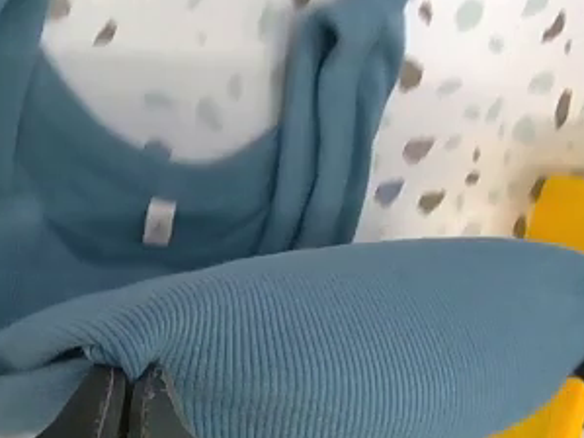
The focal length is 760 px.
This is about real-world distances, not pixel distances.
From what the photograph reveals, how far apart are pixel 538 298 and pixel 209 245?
15.0cm

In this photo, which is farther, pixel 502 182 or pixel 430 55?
pixel 502 182

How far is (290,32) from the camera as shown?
1.057ft

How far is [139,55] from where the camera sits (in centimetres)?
28.0

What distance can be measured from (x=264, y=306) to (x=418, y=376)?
0.040 meters

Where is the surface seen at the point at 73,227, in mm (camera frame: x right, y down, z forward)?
(-81, 3, 275)

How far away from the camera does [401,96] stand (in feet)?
1.223

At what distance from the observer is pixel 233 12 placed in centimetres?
30.2

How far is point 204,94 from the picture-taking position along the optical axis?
302mm

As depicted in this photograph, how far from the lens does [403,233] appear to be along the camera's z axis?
39.6 cm

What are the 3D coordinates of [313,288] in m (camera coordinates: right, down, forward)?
(0.004, 0.015, 0.167)

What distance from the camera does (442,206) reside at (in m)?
0.411

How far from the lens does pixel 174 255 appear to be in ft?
1.005

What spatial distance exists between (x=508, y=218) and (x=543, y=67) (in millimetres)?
83

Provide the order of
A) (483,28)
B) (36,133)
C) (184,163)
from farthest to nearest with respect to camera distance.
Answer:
(483,28) → (184,163) → (36,133)

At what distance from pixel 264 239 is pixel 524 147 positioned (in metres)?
0.183

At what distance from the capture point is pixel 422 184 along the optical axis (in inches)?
15.64

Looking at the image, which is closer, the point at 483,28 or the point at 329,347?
the point at 329,347

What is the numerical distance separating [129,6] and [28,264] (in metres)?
0.100

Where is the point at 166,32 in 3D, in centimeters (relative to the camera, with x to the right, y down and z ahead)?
(-4.7, -7.0, 28.5)

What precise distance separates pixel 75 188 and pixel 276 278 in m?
0.133

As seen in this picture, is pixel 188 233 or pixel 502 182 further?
pixel 502 182

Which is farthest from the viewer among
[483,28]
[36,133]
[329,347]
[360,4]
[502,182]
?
[502,182]
